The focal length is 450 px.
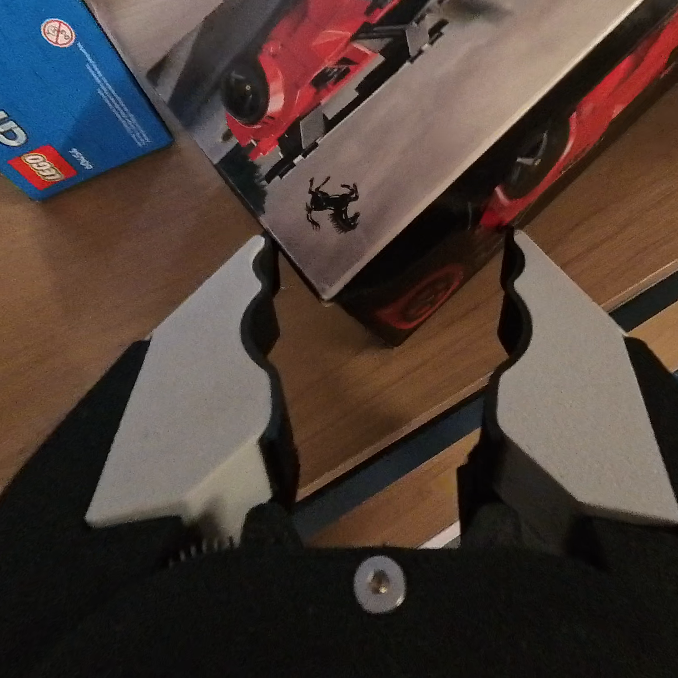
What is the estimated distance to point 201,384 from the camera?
0.283 feet

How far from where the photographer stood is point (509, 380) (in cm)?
7.9

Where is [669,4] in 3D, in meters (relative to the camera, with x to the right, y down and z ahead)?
(0.090, -0.091, 0.098)

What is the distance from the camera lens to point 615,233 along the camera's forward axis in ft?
0.555

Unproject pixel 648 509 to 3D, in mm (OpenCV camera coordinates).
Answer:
(43, 22, 60)

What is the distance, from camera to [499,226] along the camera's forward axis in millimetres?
138

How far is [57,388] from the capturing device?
190 mm

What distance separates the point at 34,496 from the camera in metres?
0.073

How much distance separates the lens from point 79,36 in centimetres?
18.6

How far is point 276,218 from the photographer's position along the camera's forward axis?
0.127m

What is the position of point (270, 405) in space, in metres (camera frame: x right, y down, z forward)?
(-0.011, 0.010, 0.081)

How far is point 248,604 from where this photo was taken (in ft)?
0.182
